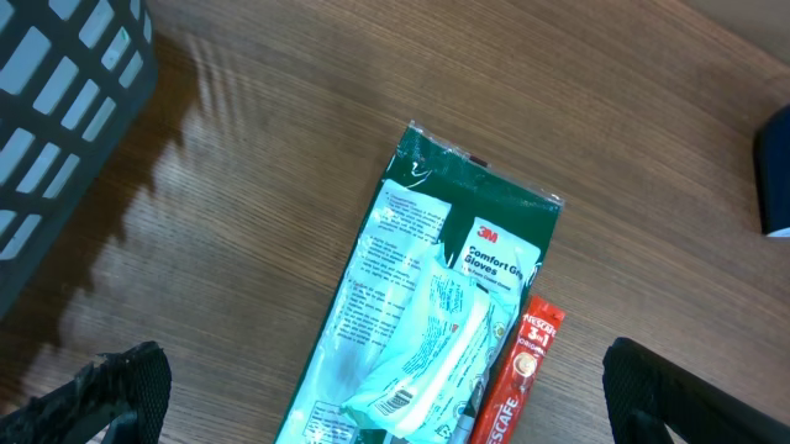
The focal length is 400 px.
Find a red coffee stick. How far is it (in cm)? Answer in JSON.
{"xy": [498, 418], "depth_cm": 28.4}
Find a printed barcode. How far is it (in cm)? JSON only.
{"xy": [399, 401], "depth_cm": 24.0}
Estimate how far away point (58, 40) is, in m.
0.17
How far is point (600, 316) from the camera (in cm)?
32.4
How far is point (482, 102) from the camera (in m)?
0.33
